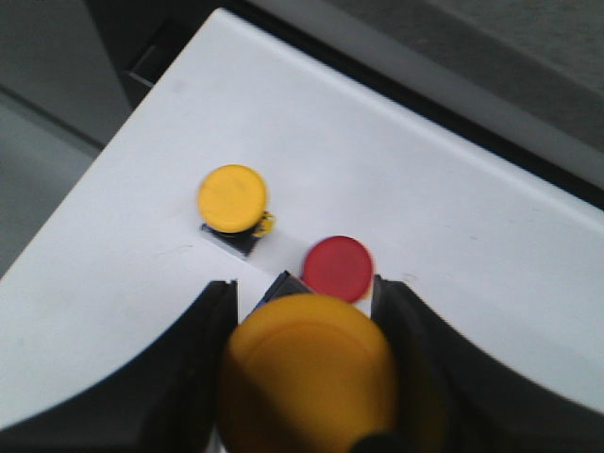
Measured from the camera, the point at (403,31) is 29.6 cm away.
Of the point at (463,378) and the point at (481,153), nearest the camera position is the point at (463,378).
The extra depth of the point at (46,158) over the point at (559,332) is 77.7 cm.
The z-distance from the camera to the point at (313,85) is 36.0 cm.
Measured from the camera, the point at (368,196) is 33.6 cm away.
